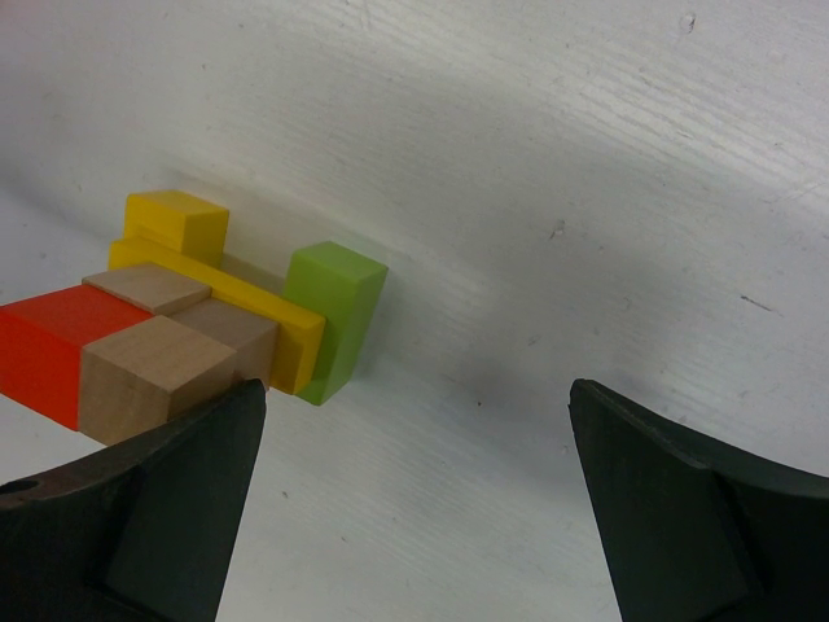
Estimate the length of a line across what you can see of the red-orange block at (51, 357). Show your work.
Actual size ≈ 3.4 cm
Opposite edges: (28, 405), (89, 285)
Size in the image = √((89 − 28)² + (405 − 285)²) = 135 px
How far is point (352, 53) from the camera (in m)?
0.161
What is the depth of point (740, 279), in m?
0.149
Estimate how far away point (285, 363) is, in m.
0.157
